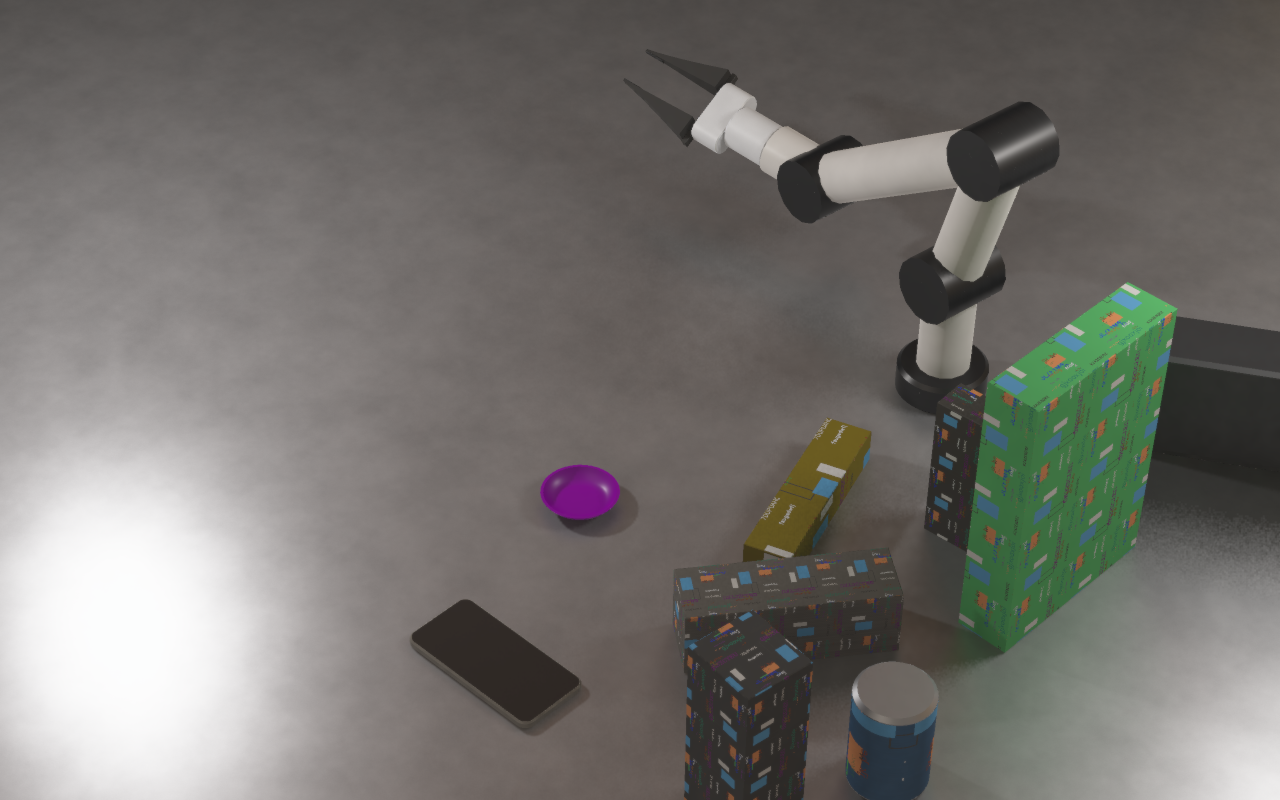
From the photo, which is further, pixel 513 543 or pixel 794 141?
pixel 794 141

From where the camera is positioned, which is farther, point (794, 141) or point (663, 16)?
point (663, 16)

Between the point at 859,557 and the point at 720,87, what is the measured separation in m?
0.686

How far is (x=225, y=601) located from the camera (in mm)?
2460

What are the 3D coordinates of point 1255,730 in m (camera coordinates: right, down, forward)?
(0.553, 0.297, 2.344)

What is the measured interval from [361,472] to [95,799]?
470 millimetres

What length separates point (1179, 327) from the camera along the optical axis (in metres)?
2.763

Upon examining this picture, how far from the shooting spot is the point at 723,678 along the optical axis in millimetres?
2120

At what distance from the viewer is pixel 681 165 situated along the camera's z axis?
3002 mm

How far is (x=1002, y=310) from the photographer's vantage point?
280.2cm

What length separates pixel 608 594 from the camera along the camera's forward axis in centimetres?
247.0

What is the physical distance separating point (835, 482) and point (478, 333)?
0.455 metres

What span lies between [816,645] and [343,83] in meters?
1.081

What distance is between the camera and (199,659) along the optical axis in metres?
2.402

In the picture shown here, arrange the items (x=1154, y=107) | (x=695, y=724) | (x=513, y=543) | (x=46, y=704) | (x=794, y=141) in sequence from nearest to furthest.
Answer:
(x=695, y=724), (x=46, y=704), (x=513, y=543), (x=794, y=141), (x=1154, y=107)

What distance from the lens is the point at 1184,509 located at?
2.565 m

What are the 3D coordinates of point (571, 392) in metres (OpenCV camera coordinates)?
(-0.071, -0.008, 2.694)
